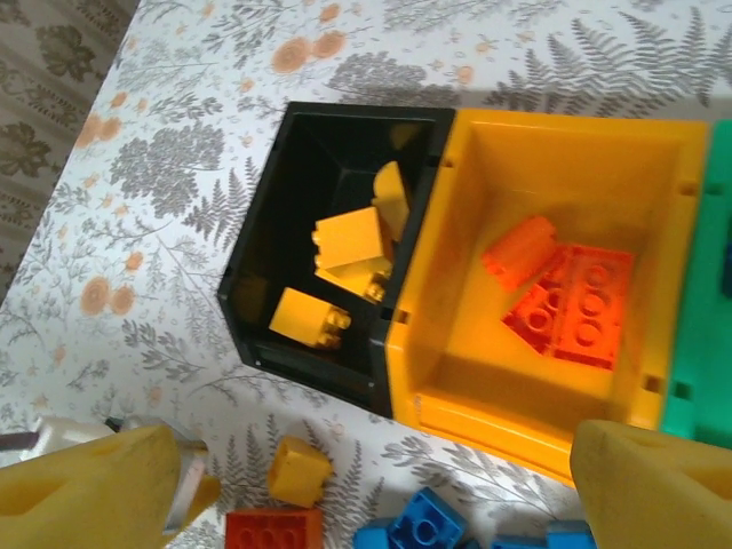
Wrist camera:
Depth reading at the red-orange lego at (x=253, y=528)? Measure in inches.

11.4 inches

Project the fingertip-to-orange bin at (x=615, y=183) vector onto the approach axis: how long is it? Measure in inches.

7.0 inches

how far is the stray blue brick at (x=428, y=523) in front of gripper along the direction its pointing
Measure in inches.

3.9 inches

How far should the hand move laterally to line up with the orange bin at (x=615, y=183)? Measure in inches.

Right: 5.5 inches

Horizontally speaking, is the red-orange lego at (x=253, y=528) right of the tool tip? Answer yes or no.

No

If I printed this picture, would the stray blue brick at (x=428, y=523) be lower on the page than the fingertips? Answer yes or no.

Yes

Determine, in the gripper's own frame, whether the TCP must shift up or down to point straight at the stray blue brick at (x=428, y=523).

Down

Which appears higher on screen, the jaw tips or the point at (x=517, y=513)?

The jaw tips

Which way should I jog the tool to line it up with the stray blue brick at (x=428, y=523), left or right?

Right

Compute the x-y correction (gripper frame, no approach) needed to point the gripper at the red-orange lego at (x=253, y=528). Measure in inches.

Left: 3.0 inches, down: 7.9 inches

